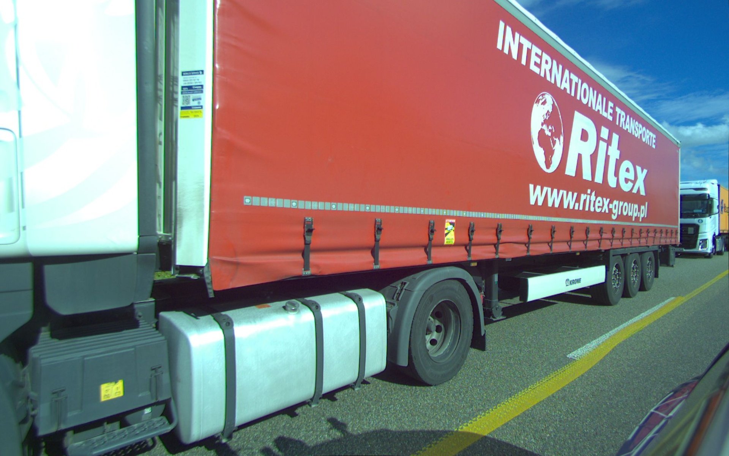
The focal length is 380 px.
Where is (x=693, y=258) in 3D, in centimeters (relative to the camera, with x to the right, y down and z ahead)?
(1570, 159, 1774)

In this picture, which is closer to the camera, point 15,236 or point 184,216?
point 15,236

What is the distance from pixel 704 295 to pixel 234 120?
10223mm

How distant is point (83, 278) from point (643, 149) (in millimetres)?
9890

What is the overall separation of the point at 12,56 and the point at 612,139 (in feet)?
25.8

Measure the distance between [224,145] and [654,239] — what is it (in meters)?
9.98

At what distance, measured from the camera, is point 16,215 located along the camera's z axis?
1638 millimetres

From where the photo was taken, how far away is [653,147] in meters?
8.69

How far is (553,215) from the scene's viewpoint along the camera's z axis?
5105mm

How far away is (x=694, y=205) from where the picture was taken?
2041 cm

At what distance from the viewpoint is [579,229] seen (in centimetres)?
571

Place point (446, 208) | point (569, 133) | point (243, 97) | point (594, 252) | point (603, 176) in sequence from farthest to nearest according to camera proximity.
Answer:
point (594, 252)
point (603, 176)
point (569, 133)
point (446, 208)
point (243, 97)

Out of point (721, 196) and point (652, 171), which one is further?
point (721, 196)

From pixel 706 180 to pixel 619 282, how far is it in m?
18.4

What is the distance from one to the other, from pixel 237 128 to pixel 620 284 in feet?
26.2

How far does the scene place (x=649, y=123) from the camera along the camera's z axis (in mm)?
8328

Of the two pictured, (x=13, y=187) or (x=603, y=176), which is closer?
(x=13, y=187)

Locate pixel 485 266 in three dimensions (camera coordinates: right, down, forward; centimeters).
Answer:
(154, 51, 460)

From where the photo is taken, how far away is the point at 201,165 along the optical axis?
88.4 inches

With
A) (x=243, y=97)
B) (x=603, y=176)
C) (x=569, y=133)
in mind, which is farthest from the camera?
(x=603, y=176)

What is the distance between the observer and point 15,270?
167 cm

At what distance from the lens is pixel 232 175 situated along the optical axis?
253cm

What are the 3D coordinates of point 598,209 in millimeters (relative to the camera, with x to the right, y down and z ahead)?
(3861, -211, 6092)
